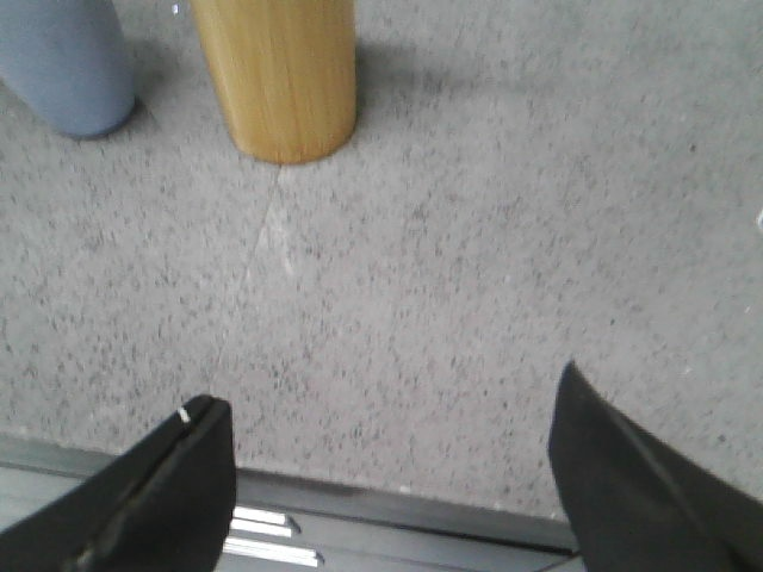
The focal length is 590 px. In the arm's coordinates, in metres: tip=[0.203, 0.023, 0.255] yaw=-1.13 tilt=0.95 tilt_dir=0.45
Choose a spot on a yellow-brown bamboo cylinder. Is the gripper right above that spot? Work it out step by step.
Yellow-brown bamboo cylinder: at (279, 54)
Spot straight below the gripper: (402, 553)
Error right in the picture: about -0.049 m
Error up in the picture: about 0.203 m
Picture right, in the arm's axes = (cos(yaw), sin(yaw)) = (cos(-1.13), sin(-1.13)) = (0.427, -0.904)
Picture up, in the arm's axes = (-sin(yaw), cos(yaw)) = (0.904, 0.427)
Move = error right * picture right + error up * picture up = -0.049 * (0.427, -0.904) + 0.203 * (0.904, 0.427) = (0.163, 0.131) m
Goal = tip + move = (0.203, 0.023) + (0.163, 0.131) = (0.366, 0.154) m
Distance to move = sqrt(0.163^2 + 0.131^2) = 0.209 m
Lined up (within 0.02 m)? 0.209 >= 0.02, so no
